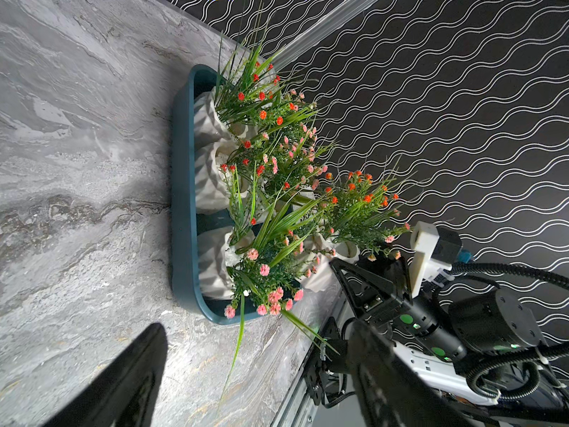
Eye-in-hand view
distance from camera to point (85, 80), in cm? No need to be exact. 26 centimetres.
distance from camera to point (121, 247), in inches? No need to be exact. Approximately 10 inches.
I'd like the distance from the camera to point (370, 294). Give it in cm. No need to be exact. 34 centimetres, roughly.
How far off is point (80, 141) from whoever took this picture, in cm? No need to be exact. 24 centimetres.
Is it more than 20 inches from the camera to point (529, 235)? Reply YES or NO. YES.
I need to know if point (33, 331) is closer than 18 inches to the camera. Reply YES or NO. YES.
